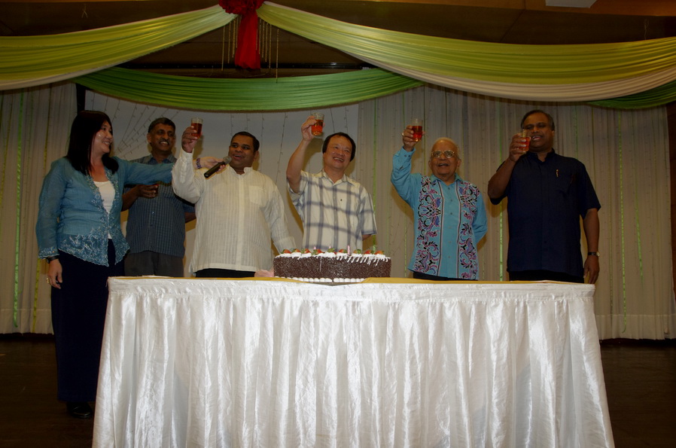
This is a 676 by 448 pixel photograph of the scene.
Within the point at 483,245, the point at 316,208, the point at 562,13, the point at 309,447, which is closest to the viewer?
the point at 309,447

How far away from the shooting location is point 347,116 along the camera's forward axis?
5680 millimetres

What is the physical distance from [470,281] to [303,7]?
3.28 meters

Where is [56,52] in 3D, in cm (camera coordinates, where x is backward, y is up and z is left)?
(-333, 104, 171)

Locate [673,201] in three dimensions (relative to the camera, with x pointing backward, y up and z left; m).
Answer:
(-5.59, 0.23, -3.42)

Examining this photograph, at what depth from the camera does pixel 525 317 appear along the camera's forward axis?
188 cm

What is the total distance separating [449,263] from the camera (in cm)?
277

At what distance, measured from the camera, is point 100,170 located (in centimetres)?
282

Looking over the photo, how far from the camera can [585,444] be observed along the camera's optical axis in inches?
71.5

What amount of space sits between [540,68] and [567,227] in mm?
1143

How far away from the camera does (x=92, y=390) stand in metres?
2.64

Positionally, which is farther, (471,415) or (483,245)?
(483,245)

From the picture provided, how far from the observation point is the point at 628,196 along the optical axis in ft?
18.7

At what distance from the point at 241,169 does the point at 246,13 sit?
3.13 feet

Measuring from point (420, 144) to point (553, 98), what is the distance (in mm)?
2201

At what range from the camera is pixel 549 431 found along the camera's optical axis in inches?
71.6

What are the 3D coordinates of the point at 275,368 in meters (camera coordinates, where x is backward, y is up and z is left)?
(-1.80, -0.48, 0.20)

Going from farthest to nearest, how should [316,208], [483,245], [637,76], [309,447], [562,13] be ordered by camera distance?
[483,245] > [562,13] > [637,76] > [316,208] > [309,447]

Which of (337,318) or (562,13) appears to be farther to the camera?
(562,13)

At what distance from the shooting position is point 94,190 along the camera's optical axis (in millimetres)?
2717

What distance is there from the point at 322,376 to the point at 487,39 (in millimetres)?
4065

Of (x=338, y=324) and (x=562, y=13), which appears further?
(x=562, y=13)

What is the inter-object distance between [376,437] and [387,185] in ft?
13.3
